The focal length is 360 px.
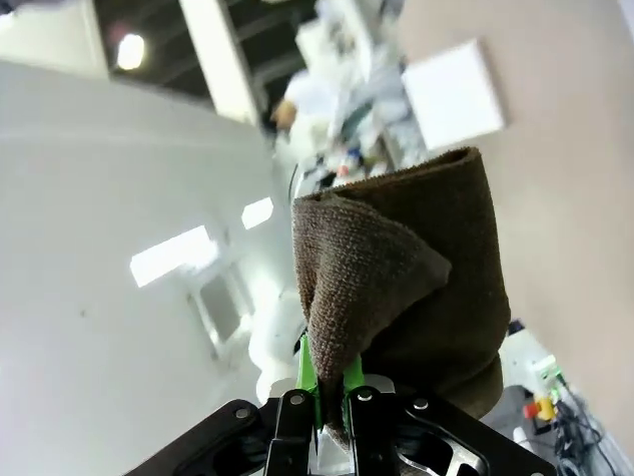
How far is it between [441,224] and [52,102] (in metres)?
2.58

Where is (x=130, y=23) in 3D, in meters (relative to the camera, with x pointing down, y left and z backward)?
(-4.035, 3.482, -5.383)

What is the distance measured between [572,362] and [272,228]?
16.348 ft

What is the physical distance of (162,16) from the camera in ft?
17.67

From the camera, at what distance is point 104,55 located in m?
5.42

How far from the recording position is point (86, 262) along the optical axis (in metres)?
1.82

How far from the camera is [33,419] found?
43.67 inches

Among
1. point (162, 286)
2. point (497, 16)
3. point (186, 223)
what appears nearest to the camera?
point (497, 16)

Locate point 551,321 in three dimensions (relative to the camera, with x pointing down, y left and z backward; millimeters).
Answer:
(110, -316, -412)

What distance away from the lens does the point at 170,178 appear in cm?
305.6

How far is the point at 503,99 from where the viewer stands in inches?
14.30

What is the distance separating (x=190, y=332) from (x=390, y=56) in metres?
2.27

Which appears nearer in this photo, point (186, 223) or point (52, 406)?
point (52, 406)

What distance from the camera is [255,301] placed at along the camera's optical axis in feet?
12.72

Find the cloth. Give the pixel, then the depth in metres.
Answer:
(407, 269), 0.120 metres

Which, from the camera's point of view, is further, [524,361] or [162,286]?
[162,286]

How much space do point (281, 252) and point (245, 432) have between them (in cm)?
519.5

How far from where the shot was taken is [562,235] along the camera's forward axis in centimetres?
32.7
